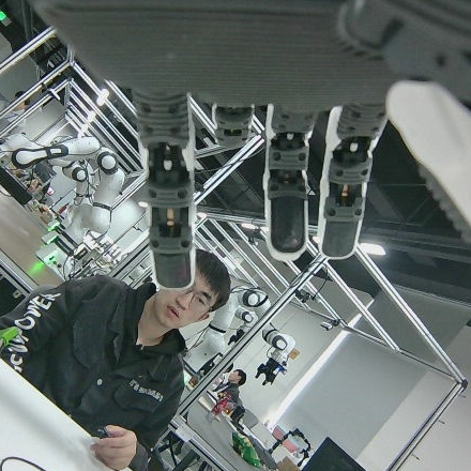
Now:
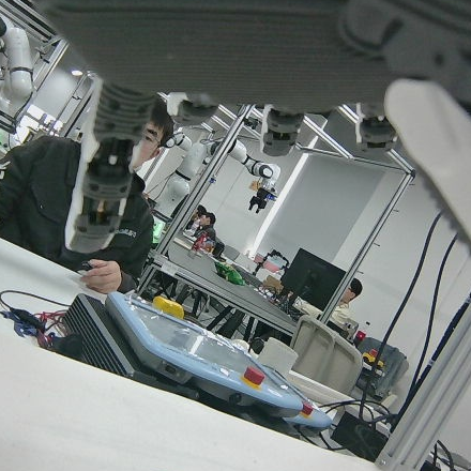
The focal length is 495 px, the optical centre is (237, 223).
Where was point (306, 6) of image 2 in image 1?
on the gripper
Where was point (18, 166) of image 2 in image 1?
[67, 301]
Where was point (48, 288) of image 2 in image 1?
[55, 455]
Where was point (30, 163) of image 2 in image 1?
[79, 300]
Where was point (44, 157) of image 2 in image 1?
[94, 297]
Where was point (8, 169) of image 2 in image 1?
[55, 301]
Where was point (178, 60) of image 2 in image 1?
on the gripper
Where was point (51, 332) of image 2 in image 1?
out of view
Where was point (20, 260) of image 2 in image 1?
[37, 412]
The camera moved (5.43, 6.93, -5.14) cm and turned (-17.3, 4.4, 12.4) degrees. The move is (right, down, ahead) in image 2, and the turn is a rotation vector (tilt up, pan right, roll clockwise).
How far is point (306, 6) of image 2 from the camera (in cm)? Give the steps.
Same point in image 1: it moves with the camera, so can't triangulate
Depth ≈ 7.7 cm
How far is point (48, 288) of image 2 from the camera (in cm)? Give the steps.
Same point in image 1: (55, 455)
Lens distortion: small
Without the rotation = (55, 455) rotated by (17.3, -4.4, -12.4) degrees = (66, 330)
Parallax in y = 330 - 288 = 42 px
Pixels from centre = 330 - 223 = 107 px
Depth = (focal length · move down - pixels from centre · move ahead) / parallax = (495 · 6.93 - 107 · (-5.14)) / 42 = (3430.35 - (-549.98)) / 42 = 3980.33 / 42 = 94.8 cm
